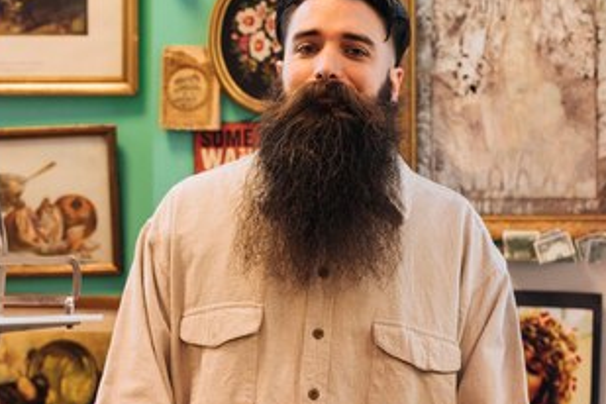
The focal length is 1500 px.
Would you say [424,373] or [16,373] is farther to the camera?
[16,373]

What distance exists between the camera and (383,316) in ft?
8.29

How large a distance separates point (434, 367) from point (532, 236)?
3.21ft

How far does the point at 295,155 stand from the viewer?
8.39ft

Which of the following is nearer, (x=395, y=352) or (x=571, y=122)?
(x=395, y=352)

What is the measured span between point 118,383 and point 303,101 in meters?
0.58

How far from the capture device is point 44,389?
357 centimetres

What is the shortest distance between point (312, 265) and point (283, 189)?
0.15m

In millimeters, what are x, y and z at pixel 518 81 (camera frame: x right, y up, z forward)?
(494, 276, 3464)

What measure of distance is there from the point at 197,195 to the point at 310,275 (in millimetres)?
290

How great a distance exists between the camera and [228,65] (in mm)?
3431

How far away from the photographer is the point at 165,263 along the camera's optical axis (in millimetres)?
2604

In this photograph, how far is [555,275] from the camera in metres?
3.47

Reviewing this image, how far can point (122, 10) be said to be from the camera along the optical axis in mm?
3521

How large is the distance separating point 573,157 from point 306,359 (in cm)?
119

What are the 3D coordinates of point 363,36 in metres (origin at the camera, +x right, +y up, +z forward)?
(0.11, 0.29, 2.63)

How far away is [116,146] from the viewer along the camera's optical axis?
3552mm

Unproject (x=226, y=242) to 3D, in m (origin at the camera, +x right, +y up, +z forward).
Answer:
(-0.13, -0.07, 2.60)

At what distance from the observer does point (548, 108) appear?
346cm

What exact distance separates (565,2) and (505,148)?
0.36 meters
